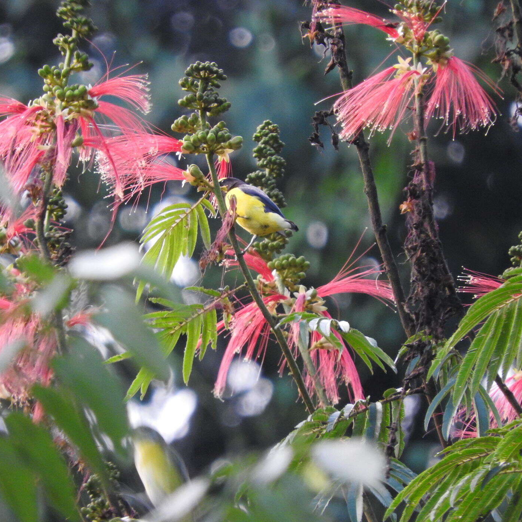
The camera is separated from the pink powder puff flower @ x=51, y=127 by 1.12 m.
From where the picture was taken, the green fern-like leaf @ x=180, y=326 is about 1.19 m away.
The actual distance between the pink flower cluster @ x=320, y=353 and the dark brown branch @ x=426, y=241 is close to 0.25 m.
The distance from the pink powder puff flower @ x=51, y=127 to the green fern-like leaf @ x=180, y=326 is 0.24 m.
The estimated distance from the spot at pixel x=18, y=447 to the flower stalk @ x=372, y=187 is 0.58 m.
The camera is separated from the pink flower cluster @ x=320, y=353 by 1.35 m.
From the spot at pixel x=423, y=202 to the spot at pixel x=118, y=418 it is 0.60 m.
